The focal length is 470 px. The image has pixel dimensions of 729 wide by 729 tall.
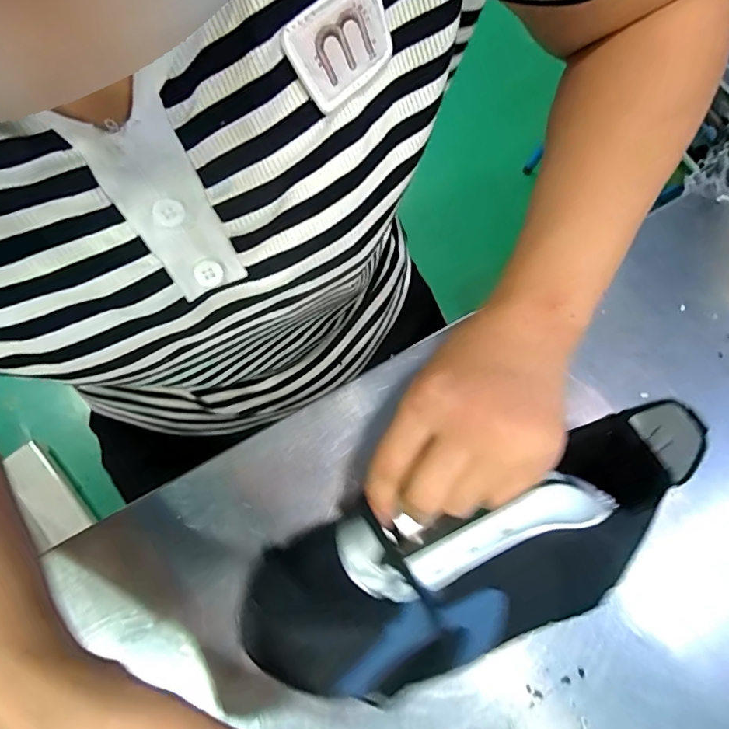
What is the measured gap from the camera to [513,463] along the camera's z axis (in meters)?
0.222

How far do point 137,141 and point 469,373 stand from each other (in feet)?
0.555

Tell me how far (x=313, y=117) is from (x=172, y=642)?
313 mm

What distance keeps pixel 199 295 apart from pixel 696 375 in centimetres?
37.1

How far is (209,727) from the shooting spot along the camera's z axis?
19.4 centimetres

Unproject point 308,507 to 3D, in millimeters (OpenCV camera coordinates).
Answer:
(-46, 117, 385)

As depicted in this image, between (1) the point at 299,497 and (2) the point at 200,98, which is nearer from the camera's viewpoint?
(2) the point at 200,98

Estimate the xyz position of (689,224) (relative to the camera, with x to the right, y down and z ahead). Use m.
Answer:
(0.286, -0.123, 0.420)

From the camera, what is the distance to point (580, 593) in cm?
26.3

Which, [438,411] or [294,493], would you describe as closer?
[438,411]

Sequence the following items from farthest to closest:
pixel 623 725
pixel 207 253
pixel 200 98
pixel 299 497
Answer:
pixel 299 497
pixel 623 725
pixel 207 253
pixel 200 98

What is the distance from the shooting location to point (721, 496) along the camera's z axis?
34.0 centimetres

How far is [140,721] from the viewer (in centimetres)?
18.7

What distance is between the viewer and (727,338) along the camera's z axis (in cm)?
37.8

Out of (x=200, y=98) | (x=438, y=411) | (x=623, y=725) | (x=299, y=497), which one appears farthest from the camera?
(x=299, y=497)

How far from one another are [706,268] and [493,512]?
0.324m

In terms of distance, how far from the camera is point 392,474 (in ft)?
0.785

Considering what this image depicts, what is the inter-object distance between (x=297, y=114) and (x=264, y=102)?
1.2 cm

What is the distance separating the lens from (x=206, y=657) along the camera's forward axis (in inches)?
11.87

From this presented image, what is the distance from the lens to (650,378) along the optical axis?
14.53 inches

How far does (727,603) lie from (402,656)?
23.9 cm

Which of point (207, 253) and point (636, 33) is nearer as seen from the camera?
point (207, 253)

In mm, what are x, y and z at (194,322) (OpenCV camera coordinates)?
(-74, -18, 207)
